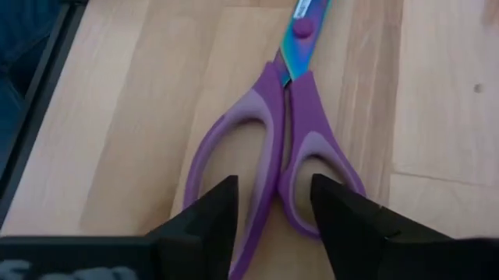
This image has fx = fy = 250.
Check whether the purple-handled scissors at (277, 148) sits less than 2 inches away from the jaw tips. Yes.
